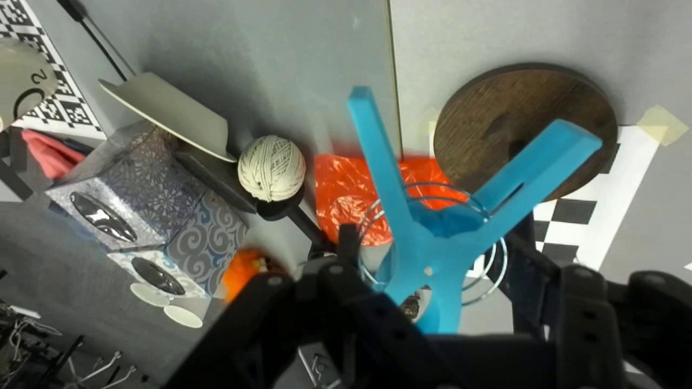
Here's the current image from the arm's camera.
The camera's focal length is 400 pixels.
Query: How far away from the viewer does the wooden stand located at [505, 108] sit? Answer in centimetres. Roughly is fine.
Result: Approx. 38 cm
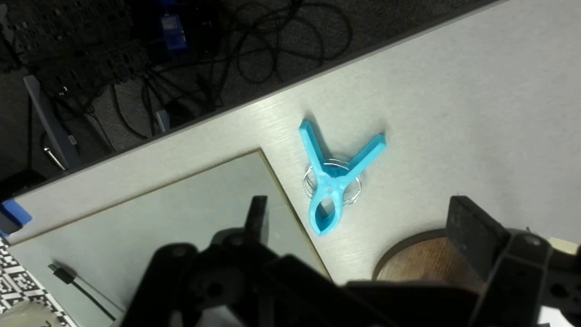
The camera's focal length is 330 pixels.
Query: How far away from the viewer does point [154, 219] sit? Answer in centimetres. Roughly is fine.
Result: Approx. 40 cm
